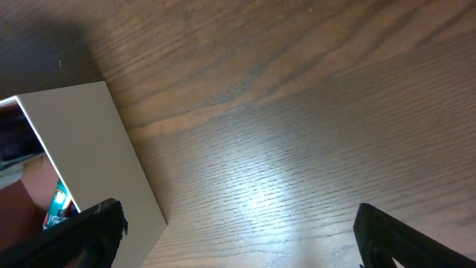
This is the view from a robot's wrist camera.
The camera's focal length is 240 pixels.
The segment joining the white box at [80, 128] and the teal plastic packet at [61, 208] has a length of 151 mm.
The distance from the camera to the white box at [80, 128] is 215 mm.
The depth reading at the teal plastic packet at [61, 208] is 298 mm.
